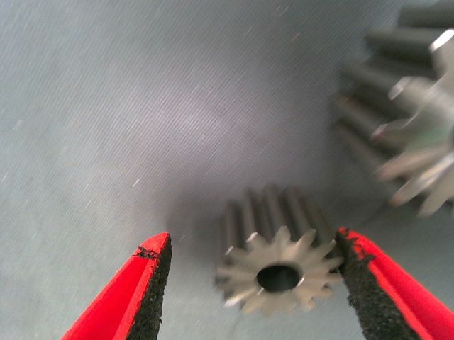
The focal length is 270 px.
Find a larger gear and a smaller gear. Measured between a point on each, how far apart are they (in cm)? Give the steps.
Larger gear: at (404, 127), depth ≈ 6.0 cm
Smaller gear: at (278, 272), depth ≈ 9.5 cm
Gap in the image plane ≈ 5.1 cm
Depth gap = 9.5 − 6.0 = 3.5 cm
Straight-line distance = √(gap in the image plane² + depth gap²) = √(5.1² + 3.5²) = 6.2 cm
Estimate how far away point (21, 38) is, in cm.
7.2
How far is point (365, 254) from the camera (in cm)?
7.6
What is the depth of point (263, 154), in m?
0.09
